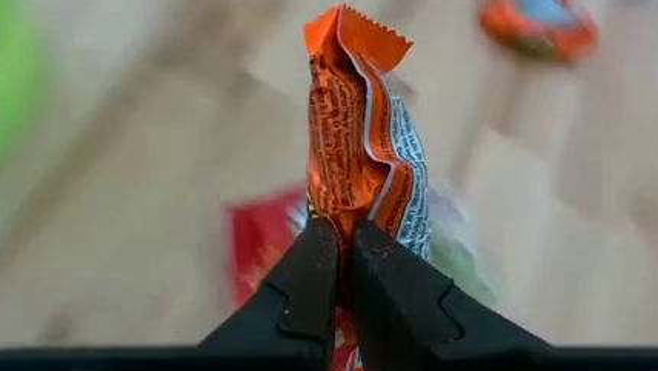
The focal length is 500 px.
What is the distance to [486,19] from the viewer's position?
0.308m

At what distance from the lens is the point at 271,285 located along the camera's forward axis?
7.5 centimetres

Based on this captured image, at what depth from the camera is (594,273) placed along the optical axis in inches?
10.32

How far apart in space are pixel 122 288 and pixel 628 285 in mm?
245

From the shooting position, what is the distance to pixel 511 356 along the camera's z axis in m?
0.044

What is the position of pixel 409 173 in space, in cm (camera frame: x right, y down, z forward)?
(1.8, -0.3, 11.5)

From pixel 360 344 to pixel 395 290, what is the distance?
0.073 feet

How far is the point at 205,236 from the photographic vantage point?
226 millimetres

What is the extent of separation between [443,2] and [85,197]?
23.9 cm

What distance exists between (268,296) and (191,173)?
0.575ft

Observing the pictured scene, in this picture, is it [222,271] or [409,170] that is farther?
[222,271]

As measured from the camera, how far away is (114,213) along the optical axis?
8.68 inches

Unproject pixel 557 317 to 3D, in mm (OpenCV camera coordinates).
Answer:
(109, 63, 249)

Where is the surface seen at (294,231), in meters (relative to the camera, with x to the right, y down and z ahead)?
(-0.016, 0.021, 0.228)

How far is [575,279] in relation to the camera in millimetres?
259

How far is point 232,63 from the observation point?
10.38 inches

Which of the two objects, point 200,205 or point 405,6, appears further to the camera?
point 405,6

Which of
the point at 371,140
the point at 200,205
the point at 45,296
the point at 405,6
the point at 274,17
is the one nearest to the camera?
the point at 371,140

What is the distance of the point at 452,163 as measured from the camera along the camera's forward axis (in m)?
0.269

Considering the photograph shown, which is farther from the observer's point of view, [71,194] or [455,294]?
[71,194]

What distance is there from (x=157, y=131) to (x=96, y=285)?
0.254ft

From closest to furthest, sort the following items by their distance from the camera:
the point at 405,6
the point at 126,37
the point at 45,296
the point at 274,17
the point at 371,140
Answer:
the point at 371,140 → the point at 45,296 → the point at 126,37 → the point at 274,17 → the point at 405,6

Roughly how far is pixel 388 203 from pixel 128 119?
173 mm
